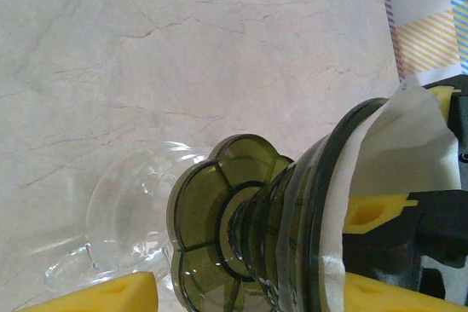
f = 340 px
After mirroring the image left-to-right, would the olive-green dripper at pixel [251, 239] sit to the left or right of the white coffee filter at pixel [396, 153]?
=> Right
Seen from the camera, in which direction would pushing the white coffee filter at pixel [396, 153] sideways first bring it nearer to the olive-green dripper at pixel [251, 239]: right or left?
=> Left
